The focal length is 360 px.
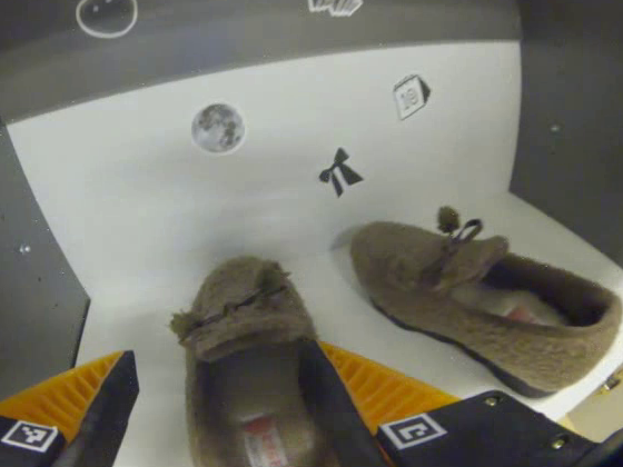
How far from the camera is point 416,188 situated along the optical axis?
0.35 m

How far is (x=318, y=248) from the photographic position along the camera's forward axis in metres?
0.34

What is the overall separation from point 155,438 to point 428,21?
41.8cm

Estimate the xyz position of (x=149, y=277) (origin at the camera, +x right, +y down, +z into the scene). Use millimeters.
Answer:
(-145, 50, 301)

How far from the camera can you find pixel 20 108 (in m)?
0.18

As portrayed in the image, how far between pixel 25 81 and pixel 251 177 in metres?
0.20

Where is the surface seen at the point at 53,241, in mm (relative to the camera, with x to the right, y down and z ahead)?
(-201, 16, 229)

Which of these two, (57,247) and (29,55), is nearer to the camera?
(29,55)

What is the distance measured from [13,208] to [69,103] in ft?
0.31

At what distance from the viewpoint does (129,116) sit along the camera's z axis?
0.21 m

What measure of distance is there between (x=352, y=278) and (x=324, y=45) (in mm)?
220

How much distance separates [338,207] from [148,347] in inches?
8.36

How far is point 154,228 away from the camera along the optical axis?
27.4 cm

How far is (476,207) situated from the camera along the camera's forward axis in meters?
0.39

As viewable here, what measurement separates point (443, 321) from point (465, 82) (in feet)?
0.80

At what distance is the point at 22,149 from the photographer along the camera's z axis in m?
0.19

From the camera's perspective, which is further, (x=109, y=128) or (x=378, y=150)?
(x=378, y=150)

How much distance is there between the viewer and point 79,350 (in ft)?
0.77

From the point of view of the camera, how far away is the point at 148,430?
0.619 ft

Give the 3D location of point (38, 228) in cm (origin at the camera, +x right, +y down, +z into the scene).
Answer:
(-19.9, 0.4, 20.7)

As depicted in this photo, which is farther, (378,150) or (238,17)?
(378,150)
